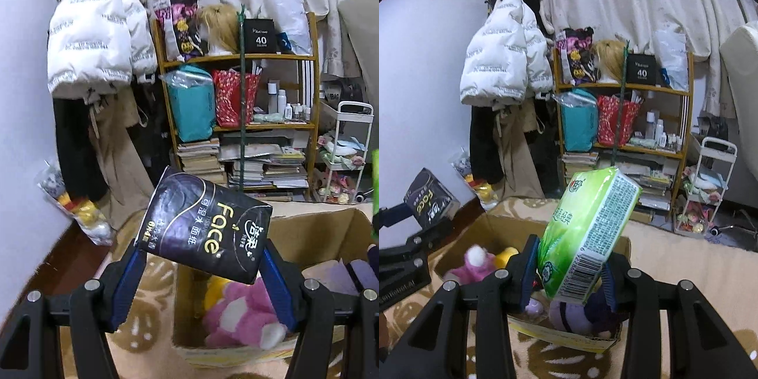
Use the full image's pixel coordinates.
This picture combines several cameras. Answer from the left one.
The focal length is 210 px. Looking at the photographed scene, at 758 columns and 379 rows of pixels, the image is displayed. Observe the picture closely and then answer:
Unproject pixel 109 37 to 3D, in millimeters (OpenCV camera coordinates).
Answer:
(-254, -463, 501)

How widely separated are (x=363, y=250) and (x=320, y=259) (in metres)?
0.080

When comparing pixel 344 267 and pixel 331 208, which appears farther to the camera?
pixel 331 208

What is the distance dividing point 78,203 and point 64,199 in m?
0.073

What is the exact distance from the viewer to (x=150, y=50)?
691 millimetres

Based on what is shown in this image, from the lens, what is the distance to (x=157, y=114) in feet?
3.364

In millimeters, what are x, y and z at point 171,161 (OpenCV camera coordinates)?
(-89, -140, 1056)

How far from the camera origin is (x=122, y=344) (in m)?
0.239

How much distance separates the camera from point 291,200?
1.048 metres

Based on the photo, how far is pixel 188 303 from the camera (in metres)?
0.215

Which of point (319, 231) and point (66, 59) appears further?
point (66, 59)

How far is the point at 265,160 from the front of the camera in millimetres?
997

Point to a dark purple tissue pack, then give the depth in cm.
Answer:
(207, 231), 10.1 cm

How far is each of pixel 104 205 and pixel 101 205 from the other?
0.061 ft

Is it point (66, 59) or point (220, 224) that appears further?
point (66, 59)

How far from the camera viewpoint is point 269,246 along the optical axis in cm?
10.1

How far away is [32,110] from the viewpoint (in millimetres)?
759

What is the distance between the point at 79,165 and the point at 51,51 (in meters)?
0.473
